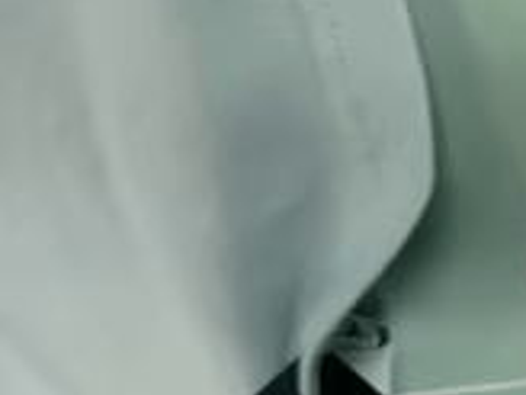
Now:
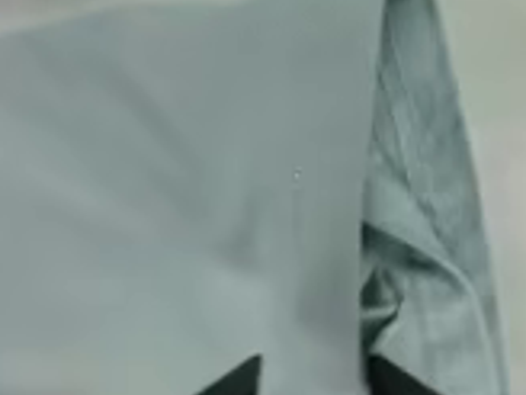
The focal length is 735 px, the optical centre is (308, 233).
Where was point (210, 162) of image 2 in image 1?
out of view
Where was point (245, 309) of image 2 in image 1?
out of view
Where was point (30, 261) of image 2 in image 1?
out of view
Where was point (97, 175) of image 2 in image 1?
out of view
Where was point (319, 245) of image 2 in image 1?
out of view
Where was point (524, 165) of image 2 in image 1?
out of view
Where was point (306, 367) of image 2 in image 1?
out of view
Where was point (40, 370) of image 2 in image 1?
out of view
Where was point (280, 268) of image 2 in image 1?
out of view
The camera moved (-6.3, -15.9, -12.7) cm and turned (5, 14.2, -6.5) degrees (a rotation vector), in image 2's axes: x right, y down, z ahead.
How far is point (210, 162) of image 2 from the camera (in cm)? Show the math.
Match in image 1: out of view, so can't triangulate
Estimated depth: about 25.3 cm
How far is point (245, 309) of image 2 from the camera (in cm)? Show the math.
Match in image 1: out of view, so can't triangulate
Estimated depth: about 26.6 cm
